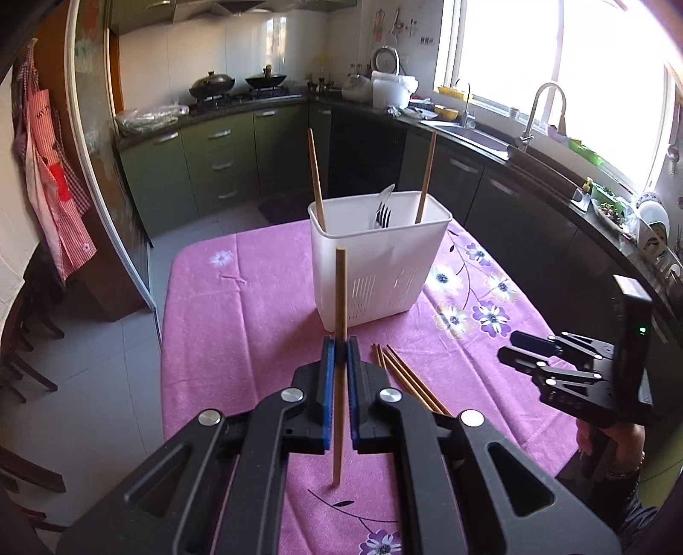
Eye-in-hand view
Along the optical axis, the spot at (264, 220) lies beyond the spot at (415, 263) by 57 in.
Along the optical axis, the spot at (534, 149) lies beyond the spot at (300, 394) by 34 in.
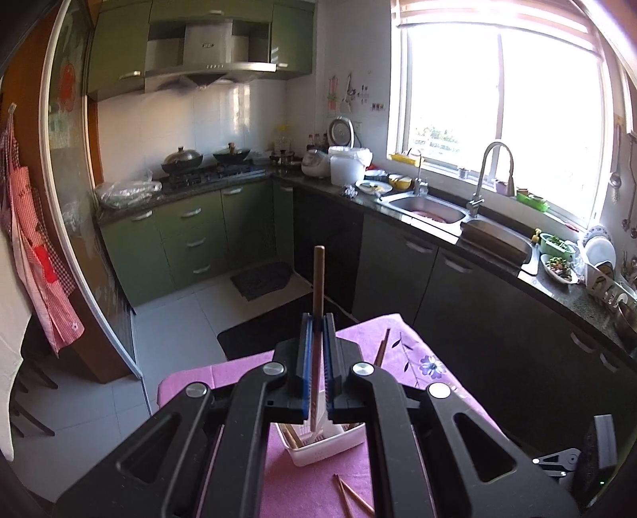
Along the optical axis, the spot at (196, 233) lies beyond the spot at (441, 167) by 8 in.
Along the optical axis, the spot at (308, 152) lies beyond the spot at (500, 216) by 19 in.
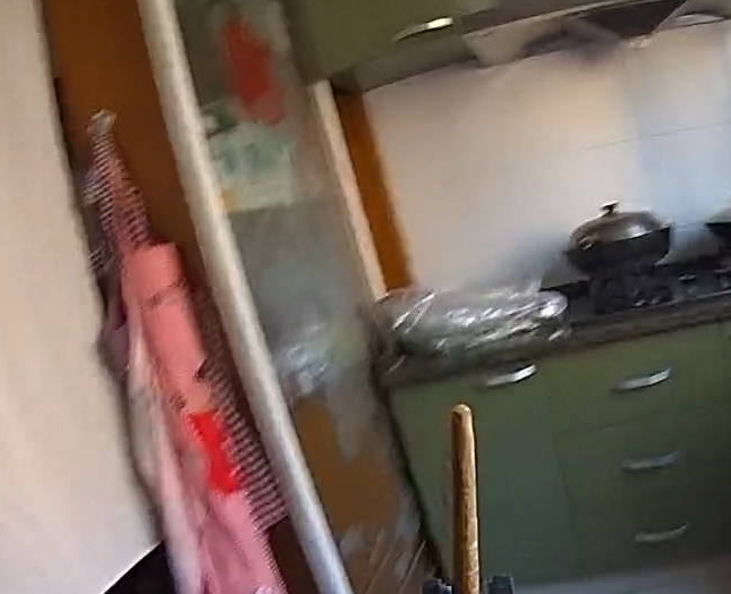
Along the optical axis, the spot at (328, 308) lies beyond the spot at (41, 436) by 23 in.
